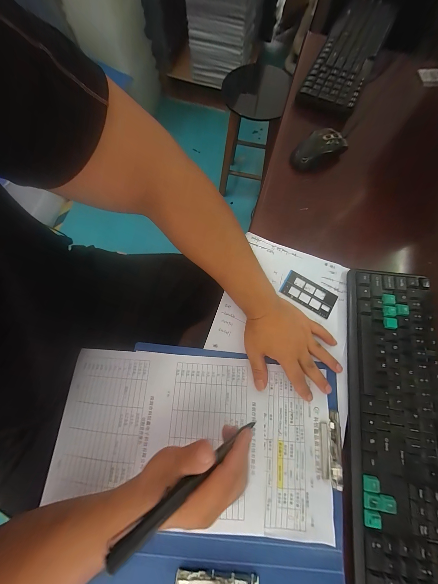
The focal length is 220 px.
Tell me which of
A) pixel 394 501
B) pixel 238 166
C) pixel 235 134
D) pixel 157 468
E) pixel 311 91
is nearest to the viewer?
pixel 157 468

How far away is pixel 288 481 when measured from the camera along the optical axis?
0.955ft

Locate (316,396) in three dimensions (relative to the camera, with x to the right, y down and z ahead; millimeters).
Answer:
(146, 156, 322)

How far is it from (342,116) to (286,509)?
70.7 cm

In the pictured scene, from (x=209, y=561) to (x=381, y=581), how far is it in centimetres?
20.7

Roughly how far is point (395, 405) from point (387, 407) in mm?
12

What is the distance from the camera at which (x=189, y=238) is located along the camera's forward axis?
0.249 metres

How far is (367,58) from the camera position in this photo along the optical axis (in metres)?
0.471

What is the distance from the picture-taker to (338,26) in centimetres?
47.8

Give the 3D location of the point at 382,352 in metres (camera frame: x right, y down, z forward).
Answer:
(0.245, 0.091, 0.325)

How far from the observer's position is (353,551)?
0.274 meters

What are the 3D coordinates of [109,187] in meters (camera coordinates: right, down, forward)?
(-0.100, -0.096, 0.199)

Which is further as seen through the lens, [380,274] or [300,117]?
[300,117]

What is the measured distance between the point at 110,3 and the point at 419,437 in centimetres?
155.3

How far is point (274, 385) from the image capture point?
1.065 feet

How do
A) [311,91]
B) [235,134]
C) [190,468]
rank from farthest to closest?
[235,134], [311,91], [190,468]

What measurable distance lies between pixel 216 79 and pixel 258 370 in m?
1.464

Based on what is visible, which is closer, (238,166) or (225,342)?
(225,342)

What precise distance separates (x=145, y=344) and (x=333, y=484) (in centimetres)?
32.5

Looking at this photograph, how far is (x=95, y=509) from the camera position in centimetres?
21.8

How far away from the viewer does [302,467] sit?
0.977 ft

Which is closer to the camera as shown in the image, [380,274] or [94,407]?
[94,407]

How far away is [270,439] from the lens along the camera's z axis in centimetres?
30.4
